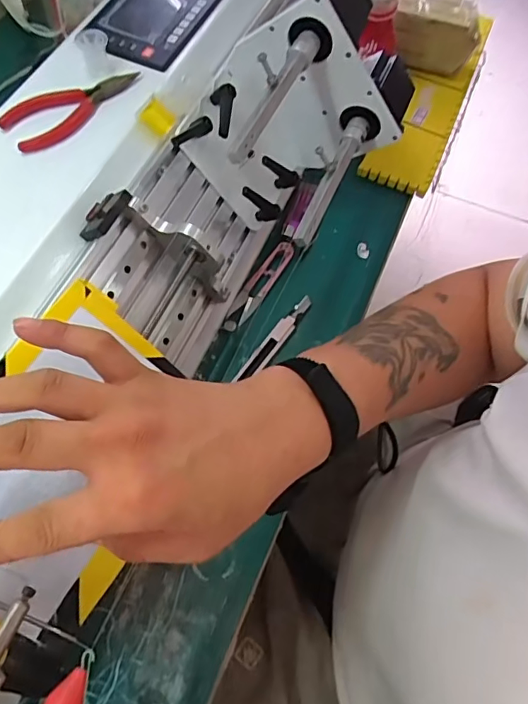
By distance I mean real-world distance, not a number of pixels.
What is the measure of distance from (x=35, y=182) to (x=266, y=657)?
1.512 ft

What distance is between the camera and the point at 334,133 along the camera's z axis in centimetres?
48.1

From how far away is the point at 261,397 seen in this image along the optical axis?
0.307 metres

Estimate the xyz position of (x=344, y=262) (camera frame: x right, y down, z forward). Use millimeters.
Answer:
(86, -96, 554)

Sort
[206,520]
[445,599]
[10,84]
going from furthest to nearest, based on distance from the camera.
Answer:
[10,84]
[445,599]
[206,520]

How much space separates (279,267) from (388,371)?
0.210 meters

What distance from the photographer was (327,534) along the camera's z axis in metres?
0.569

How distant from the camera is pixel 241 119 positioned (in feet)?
1.591

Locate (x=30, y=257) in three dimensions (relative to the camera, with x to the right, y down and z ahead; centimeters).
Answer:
(-17.5, -7.1, 37.6)

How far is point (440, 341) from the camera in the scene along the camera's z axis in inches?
15.53

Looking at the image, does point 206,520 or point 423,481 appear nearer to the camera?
point 206,520

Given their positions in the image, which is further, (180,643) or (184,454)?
(180,643)

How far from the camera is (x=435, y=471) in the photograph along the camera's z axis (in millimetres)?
391

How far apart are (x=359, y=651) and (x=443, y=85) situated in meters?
0.651

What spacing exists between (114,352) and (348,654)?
0.342m

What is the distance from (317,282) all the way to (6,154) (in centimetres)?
30.7

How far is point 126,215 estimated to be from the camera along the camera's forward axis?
40.0 cm

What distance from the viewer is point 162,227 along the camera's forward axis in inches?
15.78

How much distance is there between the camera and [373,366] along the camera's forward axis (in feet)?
1.170

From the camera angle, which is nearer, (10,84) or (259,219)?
(259,219)

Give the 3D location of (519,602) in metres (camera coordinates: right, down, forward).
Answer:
(0.125, 0.122, 0.264)

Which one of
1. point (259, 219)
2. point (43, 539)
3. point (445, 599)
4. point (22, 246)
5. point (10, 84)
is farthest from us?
point (10, 84)

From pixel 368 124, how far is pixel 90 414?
0.353 m
